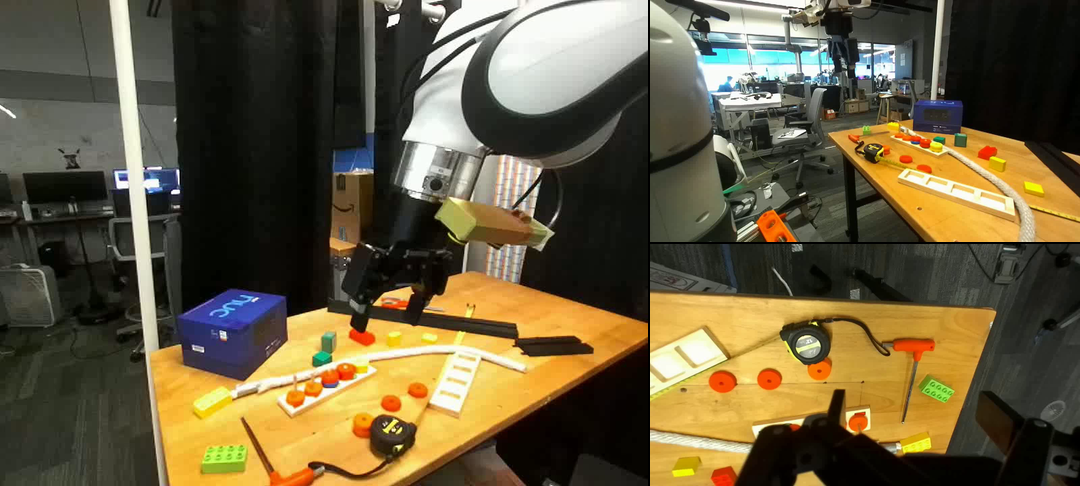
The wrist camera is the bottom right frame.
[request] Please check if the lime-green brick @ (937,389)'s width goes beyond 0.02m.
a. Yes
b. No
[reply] a. Yes
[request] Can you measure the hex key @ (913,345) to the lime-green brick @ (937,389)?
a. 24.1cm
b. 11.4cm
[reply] b. 11.4cm
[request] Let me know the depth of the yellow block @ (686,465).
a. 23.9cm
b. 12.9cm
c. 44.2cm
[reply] c. 44.2cm
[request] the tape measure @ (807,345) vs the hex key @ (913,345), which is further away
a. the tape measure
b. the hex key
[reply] b. the hex key
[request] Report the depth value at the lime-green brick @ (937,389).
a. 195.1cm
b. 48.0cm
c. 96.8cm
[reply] b. 48.0cm
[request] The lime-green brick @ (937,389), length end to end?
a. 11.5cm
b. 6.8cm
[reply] b. 6.8cm
